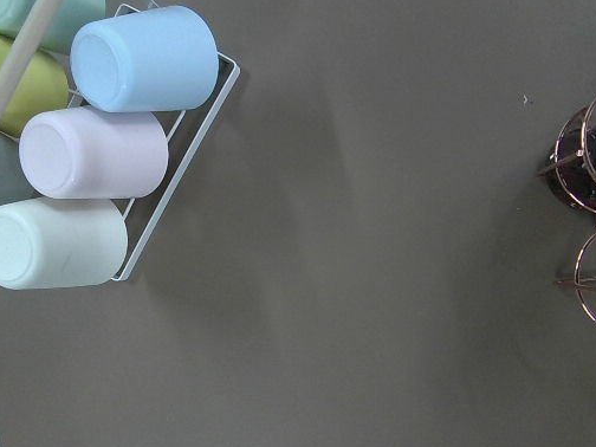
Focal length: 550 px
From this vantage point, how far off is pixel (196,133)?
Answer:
0.492 m
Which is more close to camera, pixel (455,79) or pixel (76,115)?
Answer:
pixel (76,115)
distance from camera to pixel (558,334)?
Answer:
0.443 m
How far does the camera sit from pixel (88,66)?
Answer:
0.357 m
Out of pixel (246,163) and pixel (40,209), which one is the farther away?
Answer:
pixel (246,163)
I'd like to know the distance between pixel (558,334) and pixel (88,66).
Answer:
0.403 m
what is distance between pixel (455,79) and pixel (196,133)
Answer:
0.226 m
